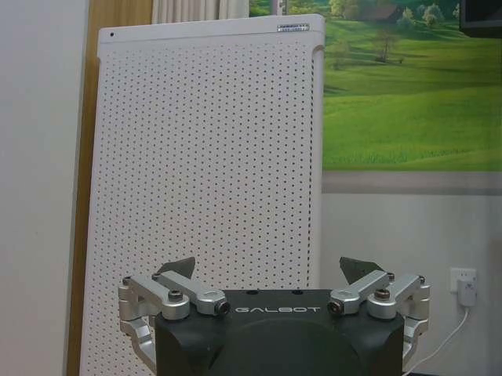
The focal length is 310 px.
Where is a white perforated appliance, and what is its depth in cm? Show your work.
Location: (208, 145)
Endpoints: (92, 192), (320, 198)
Span in pixels = sqrt((320 - 92)**2 + (198 - 192)**2) = 228 px
True span ~ 53.6 cm
Depth = focal length * true span / span in pixels = 310 * 53.6 / 228 = 72.9 cm
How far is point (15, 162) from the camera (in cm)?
80.7
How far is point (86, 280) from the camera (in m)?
0.728
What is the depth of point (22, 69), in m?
0.821
